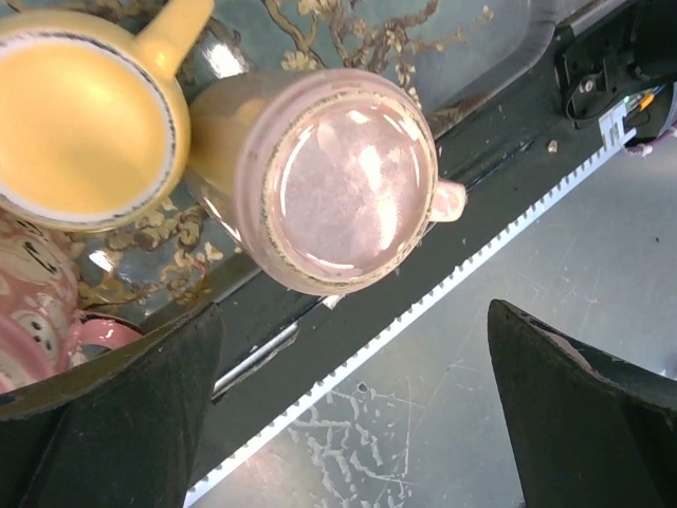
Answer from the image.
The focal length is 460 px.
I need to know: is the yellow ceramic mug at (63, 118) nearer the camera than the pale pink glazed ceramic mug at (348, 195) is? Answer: Yes
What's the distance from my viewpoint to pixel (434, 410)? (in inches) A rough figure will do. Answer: Approximately 15 in
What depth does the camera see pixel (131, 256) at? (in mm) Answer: Approximately 249 mm
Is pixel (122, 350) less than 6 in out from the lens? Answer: Yes
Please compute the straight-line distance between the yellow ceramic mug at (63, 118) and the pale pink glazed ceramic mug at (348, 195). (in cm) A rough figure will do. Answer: Approximately 9 cm
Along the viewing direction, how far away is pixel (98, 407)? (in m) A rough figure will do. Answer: Approximately 0.08 m
